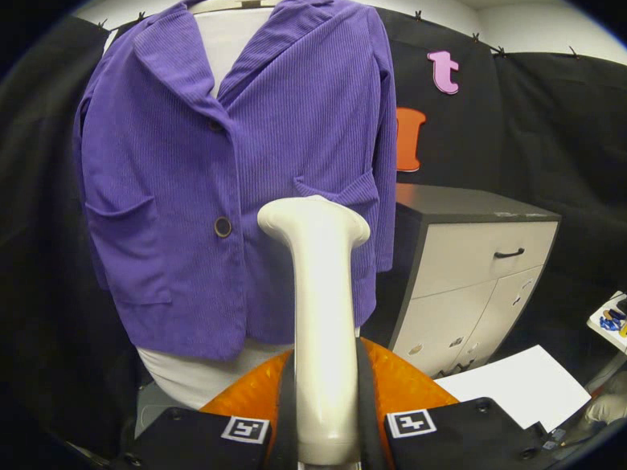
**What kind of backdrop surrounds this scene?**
Black curtains hang around the scene, with a pale wall visible above them.

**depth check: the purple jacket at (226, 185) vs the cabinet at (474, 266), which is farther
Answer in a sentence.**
Given the purple jacket at (226, 185) and the cabinet at (474, 266), the farther one from the lens is the cabinet.

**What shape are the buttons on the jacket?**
The jacket's buttons are round.

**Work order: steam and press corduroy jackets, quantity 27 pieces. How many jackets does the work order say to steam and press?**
The work order calls for 27 pieces.

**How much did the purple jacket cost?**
The photo can't tell me that.

